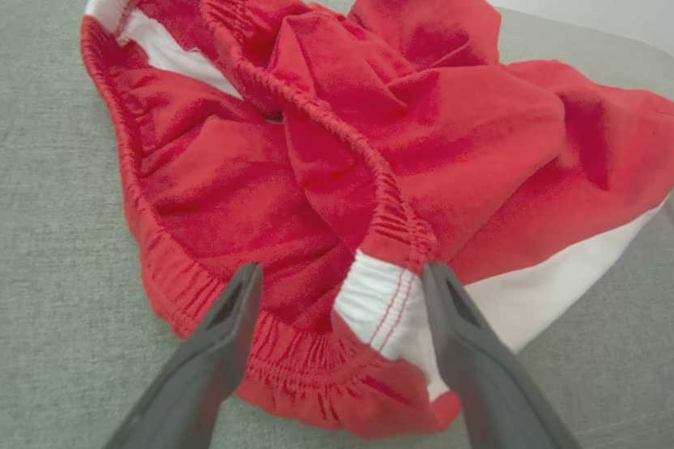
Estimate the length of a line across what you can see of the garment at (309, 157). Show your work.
True span ≈ 23.5 cm
Endpoints: (84, 18), (561, 312)
Span in the image = √((561 - 84)² + (312 - 18)²) = 560 px
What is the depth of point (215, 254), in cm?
14.7
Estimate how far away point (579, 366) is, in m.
0.16
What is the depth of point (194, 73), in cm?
17.4
